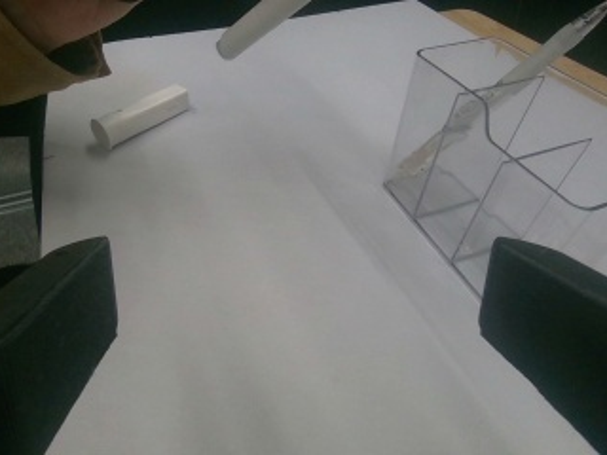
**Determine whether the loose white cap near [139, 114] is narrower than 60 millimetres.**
Yes

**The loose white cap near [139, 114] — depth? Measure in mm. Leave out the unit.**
347

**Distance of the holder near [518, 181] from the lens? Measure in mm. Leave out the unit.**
194

